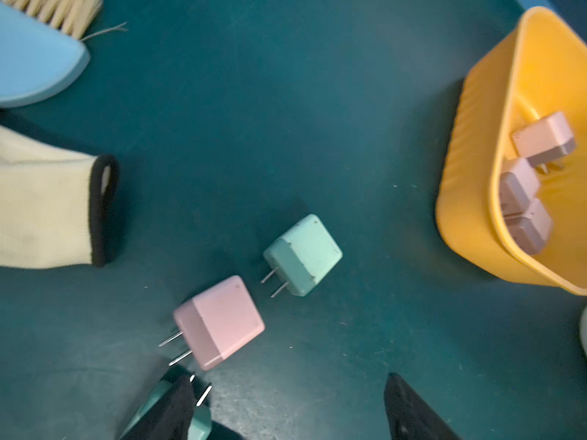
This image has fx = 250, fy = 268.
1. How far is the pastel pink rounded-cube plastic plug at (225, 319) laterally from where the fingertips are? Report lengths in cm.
4 centimeters to the left.
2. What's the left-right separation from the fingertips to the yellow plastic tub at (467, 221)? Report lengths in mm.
Around 146 millimeters to the right.
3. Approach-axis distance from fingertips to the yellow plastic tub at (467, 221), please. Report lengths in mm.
122 millimeters forward.
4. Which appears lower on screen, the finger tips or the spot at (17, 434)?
The spot at (17, 434) is lower in the image.
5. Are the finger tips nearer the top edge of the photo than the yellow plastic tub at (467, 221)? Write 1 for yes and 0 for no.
0.
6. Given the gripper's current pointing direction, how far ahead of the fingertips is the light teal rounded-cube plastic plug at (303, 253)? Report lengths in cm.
9 centimeters forward.
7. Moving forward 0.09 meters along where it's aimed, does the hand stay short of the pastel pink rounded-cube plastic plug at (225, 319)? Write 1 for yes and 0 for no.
0
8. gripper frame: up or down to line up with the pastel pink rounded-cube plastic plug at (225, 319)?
Move down.
